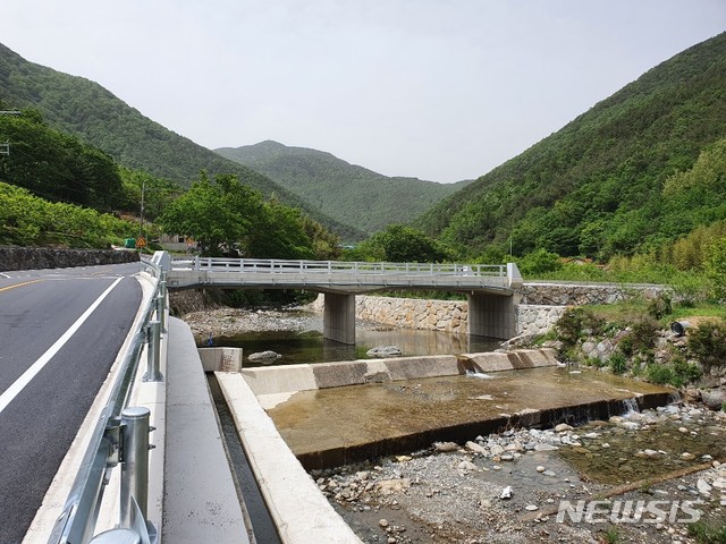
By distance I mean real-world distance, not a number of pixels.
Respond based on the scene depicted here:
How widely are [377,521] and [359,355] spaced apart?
1705 centimetres

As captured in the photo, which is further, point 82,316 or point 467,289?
point 467,289

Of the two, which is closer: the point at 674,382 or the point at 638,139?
the point at 674,382

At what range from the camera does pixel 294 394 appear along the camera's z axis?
13.9m

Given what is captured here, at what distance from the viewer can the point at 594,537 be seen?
7.01 meters

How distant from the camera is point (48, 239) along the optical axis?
119ft

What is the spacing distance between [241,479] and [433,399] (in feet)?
25.1

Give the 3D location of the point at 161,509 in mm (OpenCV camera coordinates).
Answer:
(-1494, 1764, 3479)

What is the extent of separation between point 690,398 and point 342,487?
12884 mm

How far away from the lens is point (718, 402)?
14.4m

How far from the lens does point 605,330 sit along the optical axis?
68.3ft

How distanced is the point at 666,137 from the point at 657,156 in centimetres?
643

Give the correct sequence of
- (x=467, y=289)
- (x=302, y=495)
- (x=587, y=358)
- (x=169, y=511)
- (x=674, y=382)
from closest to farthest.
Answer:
(x=169, y=511)
(x=302, y=495)
(x=674, y=382)
(x=587, y=358)
(x=467, y=289)

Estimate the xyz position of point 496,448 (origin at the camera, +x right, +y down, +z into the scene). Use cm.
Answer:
(299, 395, 1051)

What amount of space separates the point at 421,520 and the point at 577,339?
16910 millimetres

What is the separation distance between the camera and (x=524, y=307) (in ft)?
98.4

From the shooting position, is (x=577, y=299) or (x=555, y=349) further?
(x=577, y=299)

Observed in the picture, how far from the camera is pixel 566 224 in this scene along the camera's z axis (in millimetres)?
68625

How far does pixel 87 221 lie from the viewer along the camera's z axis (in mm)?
43188

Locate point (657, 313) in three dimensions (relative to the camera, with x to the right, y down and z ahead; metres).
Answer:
(12.52, 1.76, 19.94)

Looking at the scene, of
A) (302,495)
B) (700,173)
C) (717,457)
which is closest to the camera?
(302,495)

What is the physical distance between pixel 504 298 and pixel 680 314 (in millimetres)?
12635

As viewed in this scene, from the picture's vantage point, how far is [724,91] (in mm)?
72000
